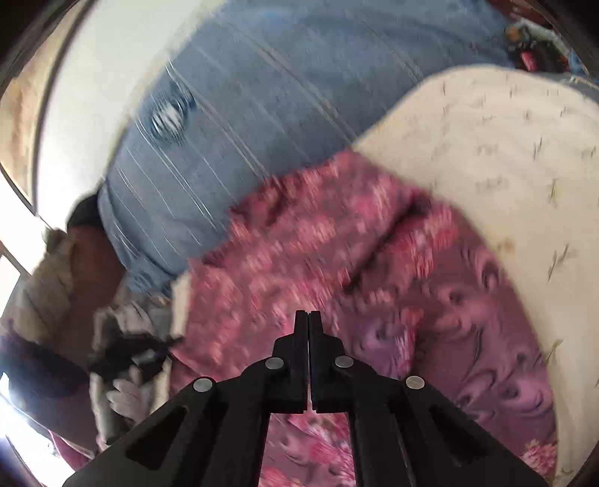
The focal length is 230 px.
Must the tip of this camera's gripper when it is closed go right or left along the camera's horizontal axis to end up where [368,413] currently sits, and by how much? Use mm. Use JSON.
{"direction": "right", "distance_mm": 19}

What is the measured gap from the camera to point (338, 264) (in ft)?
0.718

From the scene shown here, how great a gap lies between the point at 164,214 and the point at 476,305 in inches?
23.51

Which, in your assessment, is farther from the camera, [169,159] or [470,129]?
[169,159]

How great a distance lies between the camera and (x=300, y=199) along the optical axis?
13.97 inches

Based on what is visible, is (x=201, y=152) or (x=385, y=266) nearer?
(x=385, y=266)

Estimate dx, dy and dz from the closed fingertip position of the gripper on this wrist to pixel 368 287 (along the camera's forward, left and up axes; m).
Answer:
(0.050, -0.053, 0.009)

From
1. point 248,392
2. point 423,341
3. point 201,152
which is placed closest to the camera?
point 248,392

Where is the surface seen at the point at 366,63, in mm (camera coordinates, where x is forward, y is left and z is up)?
(253, -101, 294)

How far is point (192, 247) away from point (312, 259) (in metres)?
0.373

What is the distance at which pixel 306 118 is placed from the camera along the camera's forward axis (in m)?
0.333

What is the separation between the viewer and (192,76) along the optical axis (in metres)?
0.324

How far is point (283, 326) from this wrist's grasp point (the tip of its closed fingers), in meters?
0.108

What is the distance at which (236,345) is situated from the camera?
0.271 metres

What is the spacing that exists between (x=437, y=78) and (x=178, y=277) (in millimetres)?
728

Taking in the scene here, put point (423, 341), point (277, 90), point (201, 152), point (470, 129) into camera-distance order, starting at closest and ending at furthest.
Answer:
point (423, 341) < point (470, 129) < point (277, 90) < point (201, 152)

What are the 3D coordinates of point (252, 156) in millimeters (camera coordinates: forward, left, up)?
(385, 87, 175)

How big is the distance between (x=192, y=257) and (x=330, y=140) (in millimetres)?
413

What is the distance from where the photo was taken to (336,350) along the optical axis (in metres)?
0.088

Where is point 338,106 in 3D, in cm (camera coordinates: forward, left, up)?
(30.9, -6.0, 23.4)

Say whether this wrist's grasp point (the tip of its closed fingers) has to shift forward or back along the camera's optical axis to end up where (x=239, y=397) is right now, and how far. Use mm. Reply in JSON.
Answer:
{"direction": "back", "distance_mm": 69}

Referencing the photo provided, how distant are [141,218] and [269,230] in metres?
0.411

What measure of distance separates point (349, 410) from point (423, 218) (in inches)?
6.14

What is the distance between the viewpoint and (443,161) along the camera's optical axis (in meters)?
0.187

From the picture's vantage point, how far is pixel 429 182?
191mm

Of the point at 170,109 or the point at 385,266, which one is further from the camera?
the point at 170,109

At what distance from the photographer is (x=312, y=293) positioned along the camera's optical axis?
224mm
